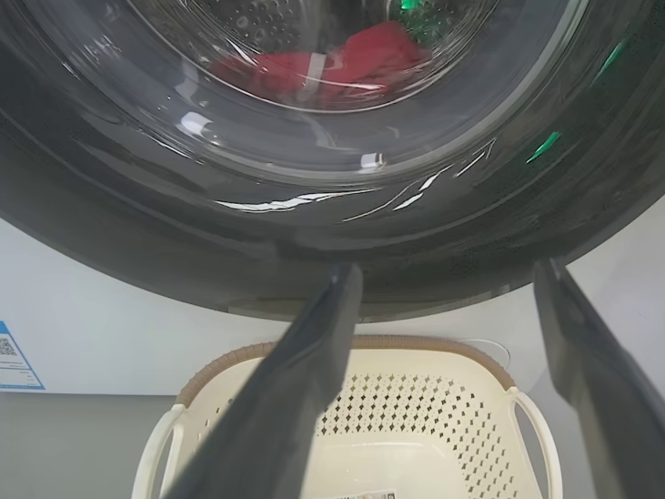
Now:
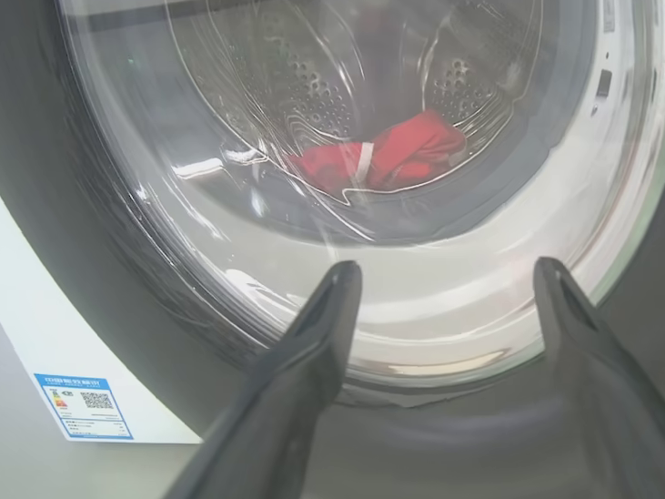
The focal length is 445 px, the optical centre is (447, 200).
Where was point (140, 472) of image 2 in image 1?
[60, 421]
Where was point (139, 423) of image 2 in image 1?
[50, 372]
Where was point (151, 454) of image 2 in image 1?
[71, 404]
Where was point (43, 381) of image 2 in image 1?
out of view
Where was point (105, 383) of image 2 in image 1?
[2, 326]
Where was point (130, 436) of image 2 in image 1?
[41, 386]
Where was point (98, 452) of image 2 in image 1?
[5, 403]
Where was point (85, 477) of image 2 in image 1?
out of view
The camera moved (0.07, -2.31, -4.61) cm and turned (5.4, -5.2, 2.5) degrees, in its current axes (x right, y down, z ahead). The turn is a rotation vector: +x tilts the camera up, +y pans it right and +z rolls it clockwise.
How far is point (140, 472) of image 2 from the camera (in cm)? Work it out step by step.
Same point in image 1: (60, 421)
Lens distortion: too large to triangulate
Depth ≈ 46.7 cm
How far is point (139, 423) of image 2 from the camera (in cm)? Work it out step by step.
Same point in image 1: (50, 372)
Lens distortion: too large to triangulate
Depth ≈ 45.0 cm
